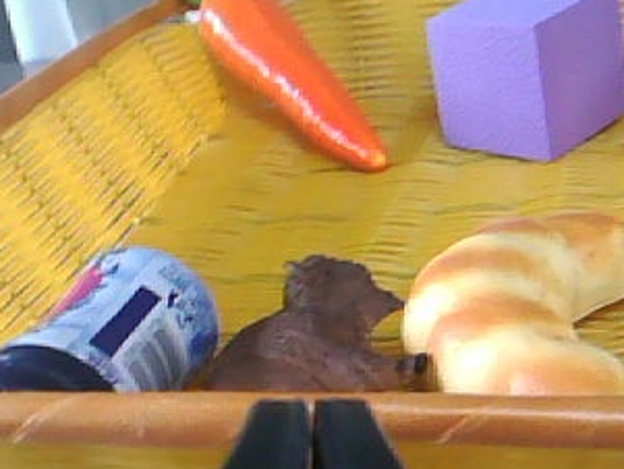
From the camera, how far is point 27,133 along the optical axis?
407 millimetres

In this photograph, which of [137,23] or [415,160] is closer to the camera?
[415,160]

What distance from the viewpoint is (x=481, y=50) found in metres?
0.44

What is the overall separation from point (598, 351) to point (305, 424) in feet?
0.54

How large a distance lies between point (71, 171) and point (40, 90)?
0.04 metres

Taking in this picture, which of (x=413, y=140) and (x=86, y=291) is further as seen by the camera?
(x=413, y=140)

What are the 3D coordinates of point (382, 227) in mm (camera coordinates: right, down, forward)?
(28, -3, 410)

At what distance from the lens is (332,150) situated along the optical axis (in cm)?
47.1

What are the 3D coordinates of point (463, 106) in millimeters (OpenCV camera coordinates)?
(68, -57, 456)

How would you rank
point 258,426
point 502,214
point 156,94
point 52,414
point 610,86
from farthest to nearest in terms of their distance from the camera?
1. point 156,94
2. point 610,86
3. point 502,214
4. point 52,414
5. point 258,426

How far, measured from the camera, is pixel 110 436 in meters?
0.20

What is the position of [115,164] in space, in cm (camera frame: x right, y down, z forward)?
(-8.7, -3.1, 45.1)

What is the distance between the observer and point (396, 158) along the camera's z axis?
0.47m

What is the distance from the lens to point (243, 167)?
48.7 cm

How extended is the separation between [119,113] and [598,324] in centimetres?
24.7

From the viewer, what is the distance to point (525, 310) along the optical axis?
26.7 centimetres

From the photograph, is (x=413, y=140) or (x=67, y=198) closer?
(x=67, y=198)

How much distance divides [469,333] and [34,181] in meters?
0.21

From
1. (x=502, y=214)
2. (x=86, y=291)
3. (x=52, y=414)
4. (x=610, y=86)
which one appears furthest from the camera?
(x=610, y=86)

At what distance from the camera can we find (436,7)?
1.736 feet

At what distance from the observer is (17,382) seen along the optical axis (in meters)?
0.25

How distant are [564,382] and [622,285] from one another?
88mm

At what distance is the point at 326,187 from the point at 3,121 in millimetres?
140
